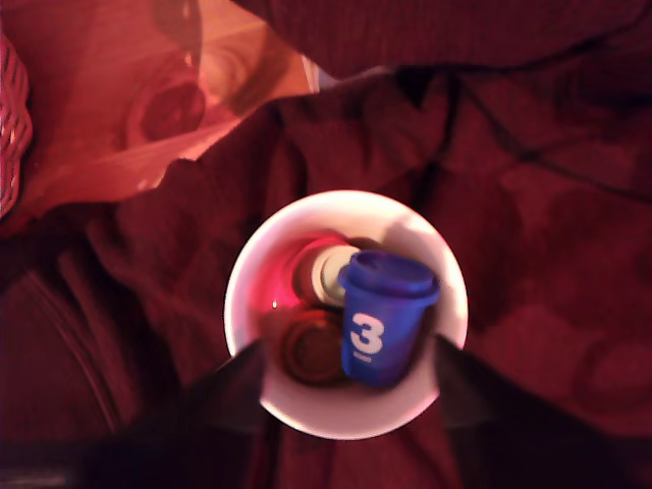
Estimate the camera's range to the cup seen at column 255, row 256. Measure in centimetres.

It's roughly 15.4 centimetres from the lens.

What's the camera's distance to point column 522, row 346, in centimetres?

Estimated at 23.1 centimetres.

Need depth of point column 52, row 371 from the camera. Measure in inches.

The camera is 8.7 inches from point column 52, row 371.

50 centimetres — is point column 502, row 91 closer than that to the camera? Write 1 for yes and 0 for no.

1

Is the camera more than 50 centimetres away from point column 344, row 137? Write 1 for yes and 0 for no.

0

